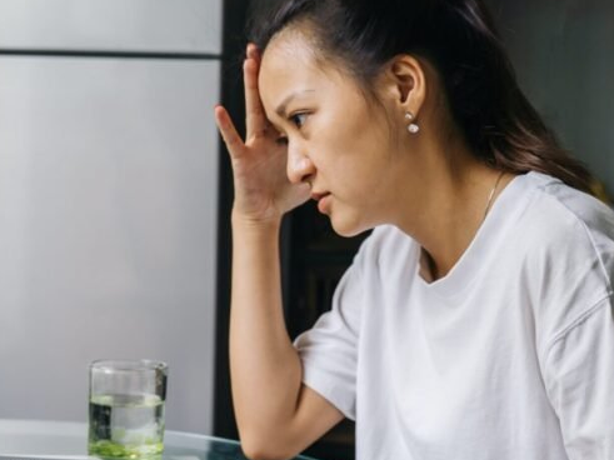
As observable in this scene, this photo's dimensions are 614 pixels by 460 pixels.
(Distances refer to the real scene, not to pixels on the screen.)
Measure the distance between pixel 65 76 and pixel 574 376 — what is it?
4.40 ft

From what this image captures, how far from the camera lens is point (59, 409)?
2090 mm

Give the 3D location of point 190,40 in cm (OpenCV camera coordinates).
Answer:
(-21, -34, 206)

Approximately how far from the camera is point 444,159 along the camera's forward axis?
3.91ft

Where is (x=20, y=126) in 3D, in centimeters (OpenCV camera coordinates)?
(-52, -19, 206)

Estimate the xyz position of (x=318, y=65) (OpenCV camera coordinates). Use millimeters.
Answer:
(11, -167, 1175)

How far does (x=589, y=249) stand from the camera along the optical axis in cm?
101

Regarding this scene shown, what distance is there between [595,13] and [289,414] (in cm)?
165

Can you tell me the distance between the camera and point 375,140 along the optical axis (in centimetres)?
115

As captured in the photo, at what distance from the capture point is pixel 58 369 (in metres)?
2.09

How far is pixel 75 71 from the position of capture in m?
2.06

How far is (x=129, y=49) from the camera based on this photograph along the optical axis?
6.77 ft

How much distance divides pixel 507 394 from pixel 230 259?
1.12 metres

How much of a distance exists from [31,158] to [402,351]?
1.07m

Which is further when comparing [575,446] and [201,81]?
[201,81]

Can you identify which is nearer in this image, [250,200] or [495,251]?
[495,251]

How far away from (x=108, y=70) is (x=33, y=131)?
18cm

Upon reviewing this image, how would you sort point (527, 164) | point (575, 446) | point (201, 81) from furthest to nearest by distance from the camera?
1. point (201, 81)
2. point (527, 164)
3. point (575, 446)

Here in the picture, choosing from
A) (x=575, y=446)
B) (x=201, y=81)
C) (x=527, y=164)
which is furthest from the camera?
(x=201, y=81)

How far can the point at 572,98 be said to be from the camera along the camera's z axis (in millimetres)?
2637

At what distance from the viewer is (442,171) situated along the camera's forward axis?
1.19 m

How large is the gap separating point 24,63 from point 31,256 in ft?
1.15

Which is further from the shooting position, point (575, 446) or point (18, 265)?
point (18, 265)
